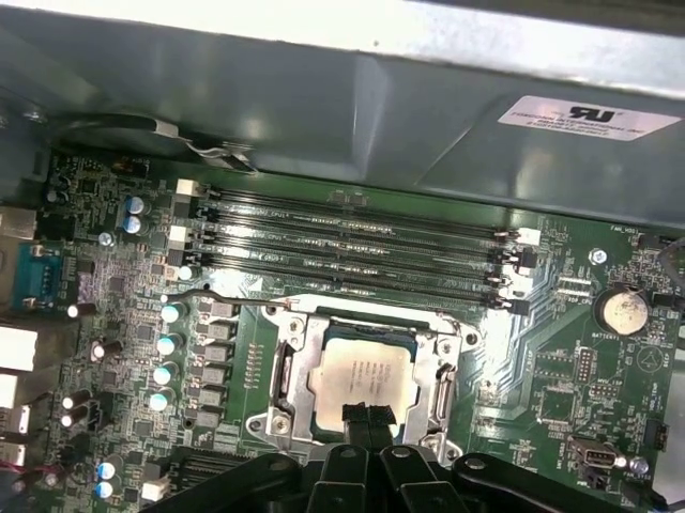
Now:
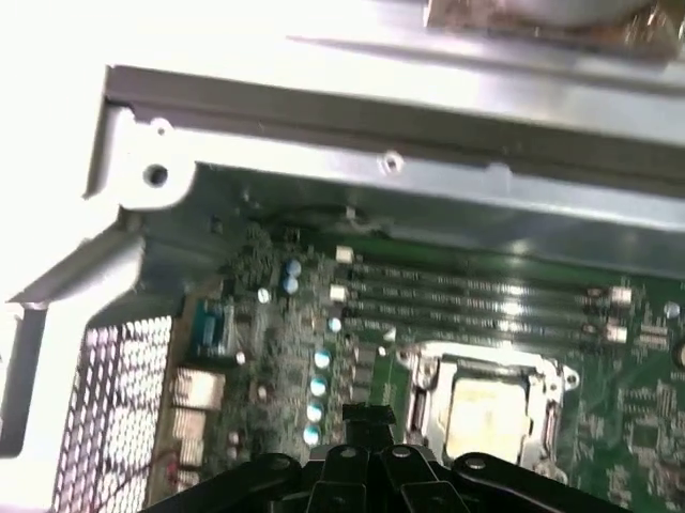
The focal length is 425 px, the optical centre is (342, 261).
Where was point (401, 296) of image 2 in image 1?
[268, 239]
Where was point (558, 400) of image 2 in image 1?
[452, 362]
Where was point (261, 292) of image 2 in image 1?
[103, 234]
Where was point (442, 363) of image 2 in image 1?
[313, 319]
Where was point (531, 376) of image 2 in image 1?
[420, 335]
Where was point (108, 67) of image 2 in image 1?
out of view
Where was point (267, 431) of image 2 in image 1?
[115, 395]
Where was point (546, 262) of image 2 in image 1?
[444, 197]
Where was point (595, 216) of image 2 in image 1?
[202, 25]
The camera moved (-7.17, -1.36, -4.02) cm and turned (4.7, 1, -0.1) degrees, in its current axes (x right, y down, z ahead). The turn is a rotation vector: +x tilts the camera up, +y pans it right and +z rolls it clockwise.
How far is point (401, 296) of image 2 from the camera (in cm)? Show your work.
Match in image 1: (268, 239)
Lens distortion: small
Corrected for the turn = (268, 239) rotated by (-4.7, -1, 0.1) degrees = (260, 274)
Disparity in x = 260 - 401 = -141 px
Pixels from centre = 260 - 342 = -82 px
Depth = (focal length · move right - pixels from centre · move ahead) / disparity = (425 · (-7.17) - (-82) · (-4.02)) / (-141) = (-3047.25 - 329.64) / (-141) = -3376.89 / (-141) = 23.9 cm
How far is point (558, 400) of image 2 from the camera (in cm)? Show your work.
Match in image 1: (452, 362)
Lens distortion: small
Corrected for the turn = (452, 362) rotated by (-4.7, -1, 0.1) degrees = (446, 399)
Disparity in x = 446 - 558 = -112 px
Pixels from centre = 446 - 342 = 104 px
Depth = (focal length · move right - pixels from centre · move ahead) / disparity = (425 · (-7.17) - 104 · (-4.02)) / (-112) = (-3047.25 - (-418.08)) / (-112) = -2629.17 / (-112) = 23.5 cm
